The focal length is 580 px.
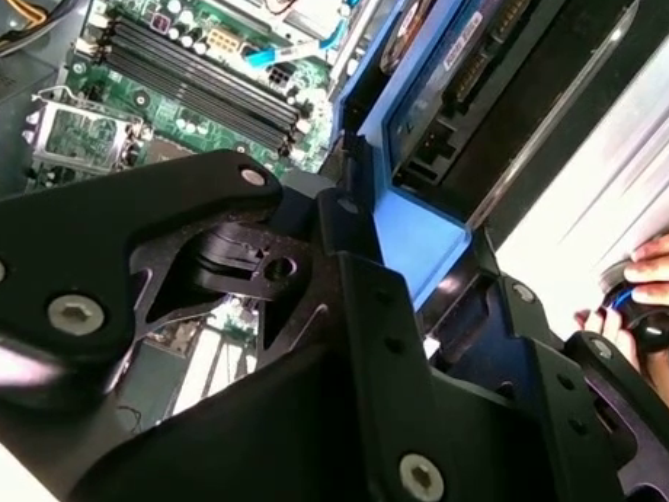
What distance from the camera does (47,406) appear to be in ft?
0.217

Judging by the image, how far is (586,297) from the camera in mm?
486

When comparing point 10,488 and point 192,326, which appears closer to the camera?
point 10,488

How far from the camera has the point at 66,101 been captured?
15.11 inches

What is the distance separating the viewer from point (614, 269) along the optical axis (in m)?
0.466

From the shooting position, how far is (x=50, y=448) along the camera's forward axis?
0.210ft

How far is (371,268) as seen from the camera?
9.5cm

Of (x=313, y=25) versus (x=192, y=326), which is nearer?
(x=313, y=25)

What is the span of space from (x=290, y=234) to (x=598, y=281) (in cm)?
43.4

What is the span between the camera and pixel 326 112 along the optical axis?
392 mm

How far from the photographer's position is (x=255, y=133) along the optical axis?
1.307 feet

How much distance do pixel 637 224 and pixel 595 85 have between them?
0.269 m

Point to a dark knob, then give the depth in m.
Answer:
(645,322), 0.441 m

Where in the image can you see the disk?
[419, 234]

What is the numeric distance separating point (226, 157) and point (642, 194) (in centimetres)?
41.6

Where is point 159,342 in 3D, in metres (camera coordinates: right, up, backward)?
(-0.137, -0.072, -0.463)

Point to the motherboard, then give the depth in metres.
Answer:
(194, 60), 0.375 metres

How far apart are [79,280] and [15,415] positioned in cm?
1.6

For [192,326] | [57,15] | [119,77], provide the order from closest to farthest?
[57,15], [119,77], [192,326]

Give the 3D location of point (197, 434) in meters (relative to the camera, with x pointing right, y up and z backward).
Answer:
(-0.015, -0.021, -0.066)
